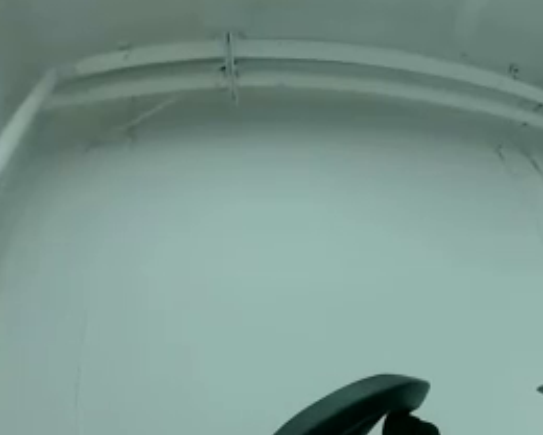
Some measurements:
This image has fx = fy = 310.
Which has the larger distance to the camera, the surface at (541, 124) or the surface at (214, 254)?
The surface at (541, 124) is the farther one.

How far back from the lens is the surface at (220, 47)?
I'd say 5.0 ft.

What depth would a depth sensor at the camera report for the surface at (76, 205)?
Roughly 5.2 ft.

